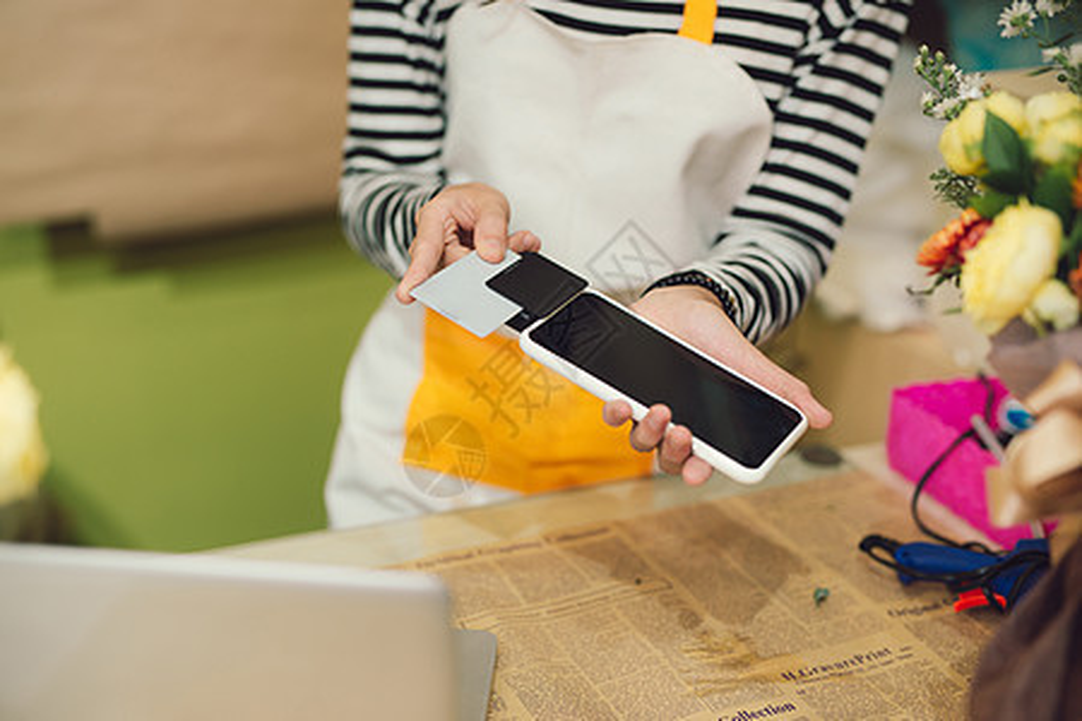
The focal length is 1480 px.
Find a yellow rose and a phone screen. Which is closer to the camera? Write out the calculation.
Yellow rose: at (1011, 265), depth ~ 63.4 cm
Phone screen: at (669, 378), depth ~ 80.0 cm
Depths: 63.4 < 80.0
Closer: yellow rose
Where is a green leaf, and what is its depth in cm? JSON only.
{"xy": [1003, 157], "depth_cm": 65.6}
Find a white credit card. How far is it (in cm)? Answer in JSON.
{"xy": [470, 294], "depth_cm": 82.4}
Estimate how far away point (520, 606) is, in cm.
86.5
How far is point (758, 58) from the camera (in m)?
0.941
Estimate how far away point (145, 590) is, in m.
0.621
